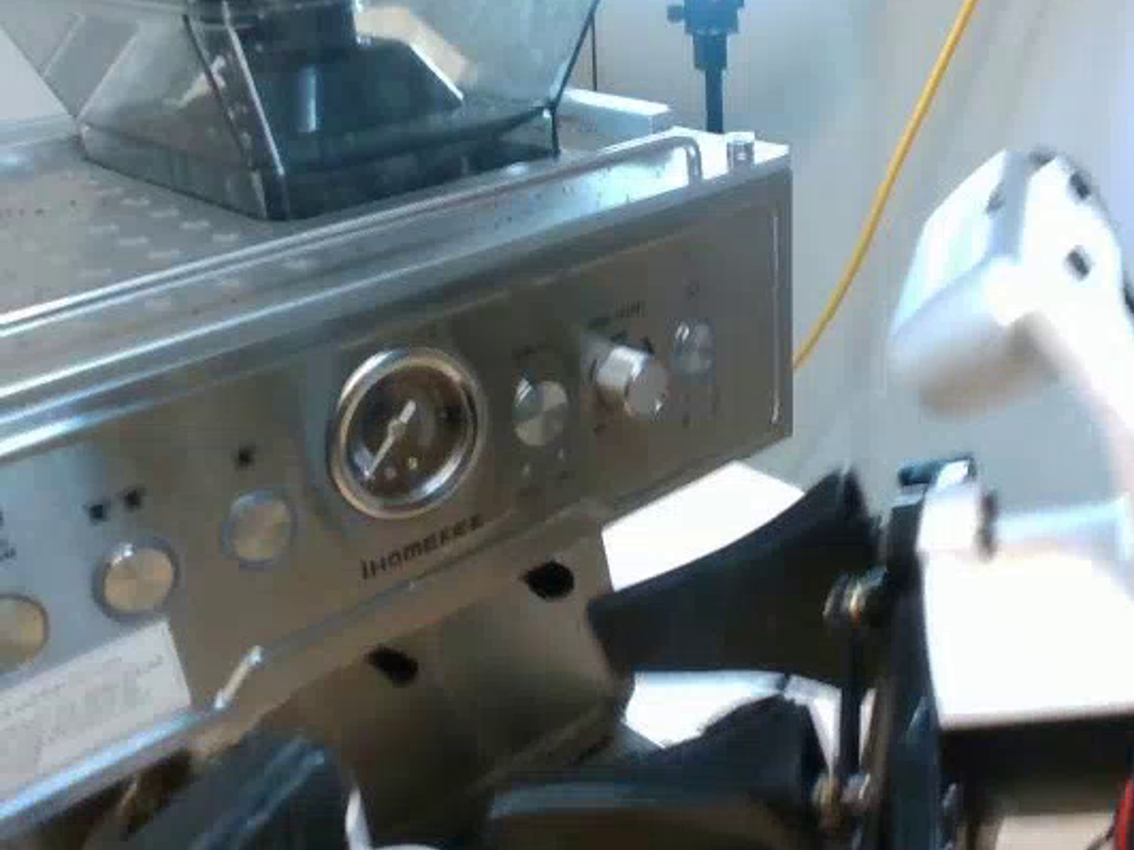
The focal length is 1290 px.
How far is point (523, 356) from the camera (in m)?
0.347
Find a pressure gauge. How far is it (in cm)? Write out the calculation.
Location: (410, 407)
Opposite edges: (407, 350), (407, 516)
Size in the image = 516 − 350 = 166 px
Physical size ≈ 4.3 cm
Depth = focal length × physical size ÷ size in the image = 1290 × 4.3 ÷ 166 = 33.4 cm
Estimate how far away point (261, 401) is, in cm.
29.4
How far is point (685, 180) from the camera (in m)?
0.381
